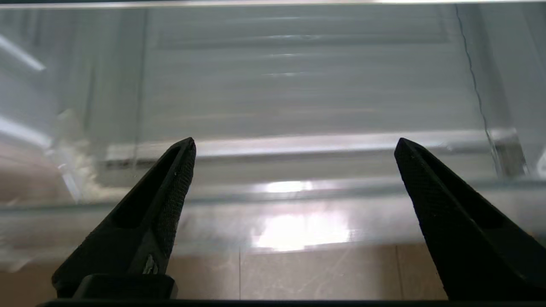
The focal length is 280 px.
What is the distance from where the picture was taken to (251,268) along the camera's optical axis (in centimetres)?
101.7

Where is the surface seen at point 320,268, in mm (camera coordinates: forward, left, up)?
(1022, -168, -436)

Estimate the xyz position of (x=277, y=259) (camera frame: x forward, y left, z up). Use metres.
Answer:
(1.026, -0.009, -0.404)

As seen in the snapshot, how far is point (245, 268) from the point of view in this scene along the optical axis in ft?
3.331

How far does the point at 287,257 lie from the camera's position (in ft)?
3.375

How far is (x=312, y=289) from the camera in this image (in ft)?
3.279

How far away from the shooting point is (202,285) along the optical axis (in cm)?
99.8

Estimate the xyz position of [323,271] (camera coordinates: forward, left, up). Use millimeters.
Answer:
(1020, -176, -446)

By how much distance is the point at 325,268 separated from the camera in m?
1.023

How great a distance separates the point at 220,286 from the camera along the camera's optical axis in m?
0.998

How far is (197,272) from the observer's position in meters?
1.010

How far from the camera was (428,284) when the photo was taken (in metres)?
1.008
